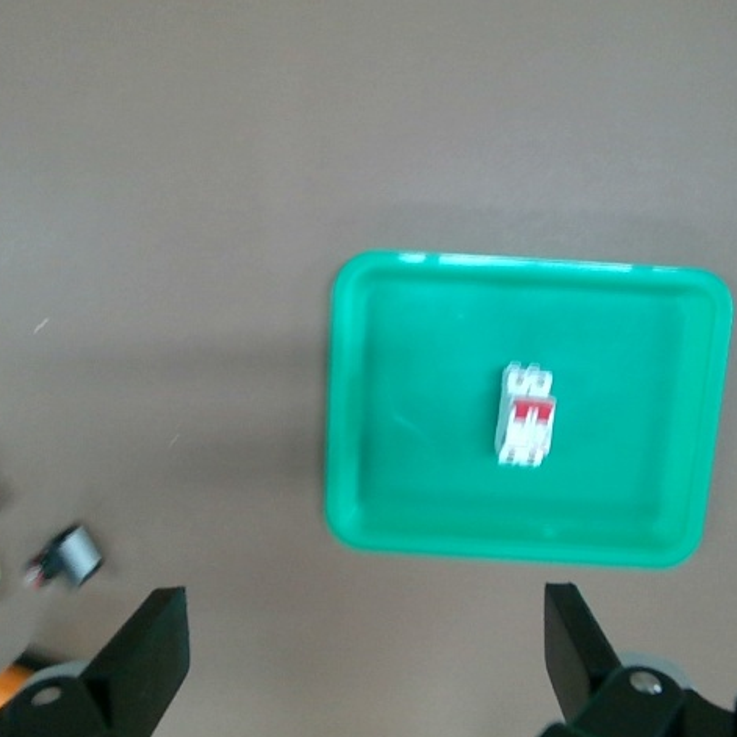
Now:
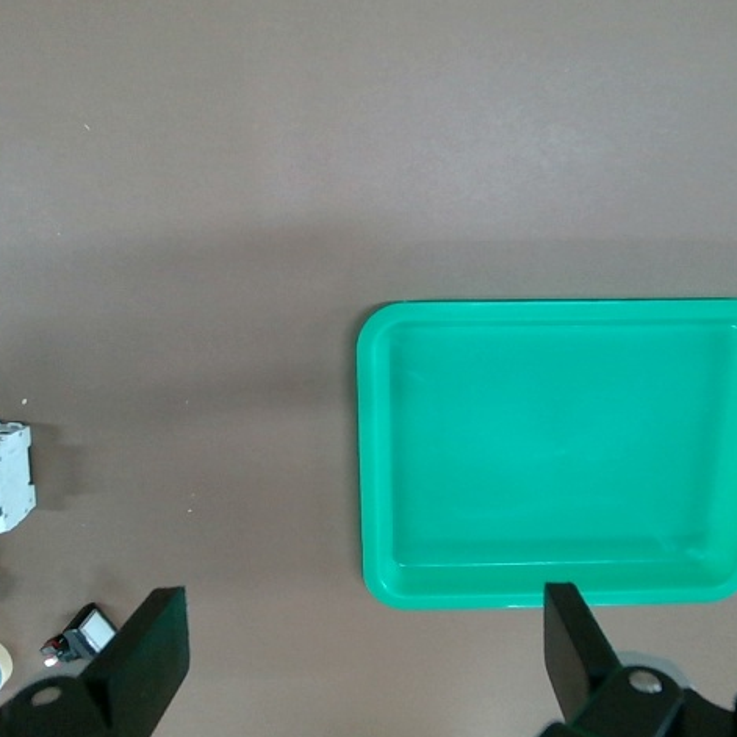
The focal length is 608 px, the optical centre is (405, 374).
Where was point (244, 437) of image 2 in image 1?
[230, 372]
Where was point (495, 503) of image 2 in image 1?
[455, 455]
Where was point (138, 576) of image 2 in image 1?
[120, 501]
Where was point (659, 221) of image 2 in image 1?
[611, 198]
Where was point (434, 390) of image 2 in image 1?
[403, 340]
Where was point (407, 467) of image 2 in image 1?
[375, 412]
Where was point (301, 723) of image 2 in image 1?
[258, 669]
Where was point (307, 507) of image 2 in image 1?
[281, 445]
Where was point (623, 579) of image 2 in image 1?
[574, 540]
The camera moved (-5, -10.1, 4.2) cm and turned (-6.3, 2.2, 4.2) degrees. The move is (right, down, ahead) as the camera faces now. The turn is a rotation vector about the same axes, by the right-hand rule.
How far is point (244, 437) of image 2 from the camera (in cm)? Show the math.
Same point in image 1: (230, 372)
Lens distortion: small
Corrected for the turn = (230, 372) rotated by (6.3, -2.2, -4.2) degrees = (201, 318)
Disparity in y = 318 - 437 = -119 px
Pixels from centre = 318 - 374 = -56 px
Depth = (focal length × move down - pixels from centre × move ahead) / disparity = (608 × (-10.1) - (-56) × 4.2) / (-119) = (-6140.8 - (-235.2)) / (-119) = -5905.6 / (-119) = 49.6 cm
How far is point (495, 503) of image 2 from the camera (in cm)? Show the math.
Same point in image 1: (455, 455)
Lens distortion: small
Corrected for the turn = (455, 455) rotated by (6.3, -2.2, -4.2) degrees = (435, 385)
Disparity in y = 385 - 503 = -118 px
Pixels from centre = 385 - 374 = 11 px
Depth = (focal length × move down - pixels from centre × move ahead) / disparity = (608 × (-10.1) - 11 × 4.2) / (-118) = (-6140.8 - 46.2) / (-118) = -6187 / (-118) = 52.4 cm
